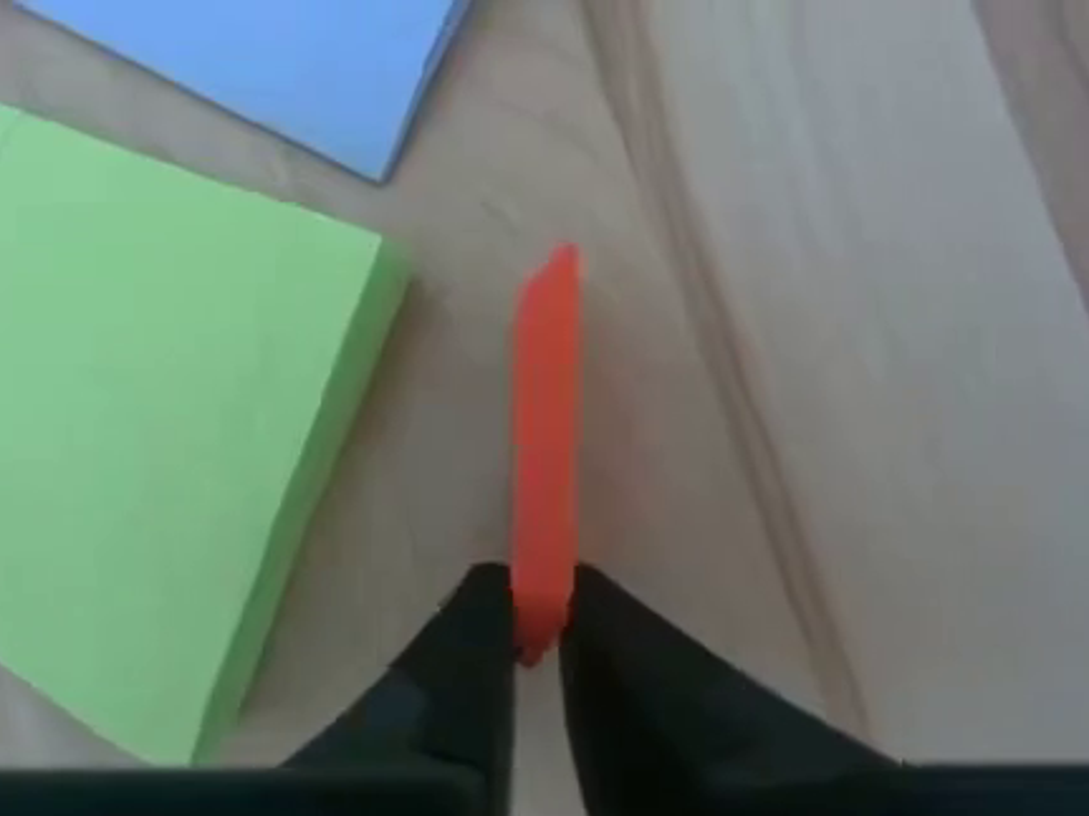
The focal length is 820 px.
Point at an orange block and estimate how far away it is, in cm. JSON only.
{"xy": [544, 443], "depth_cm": 10.1}
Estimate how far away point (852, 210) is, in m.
0.109
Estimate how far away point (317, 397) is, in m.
0.102
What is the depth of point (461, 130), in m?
0.117
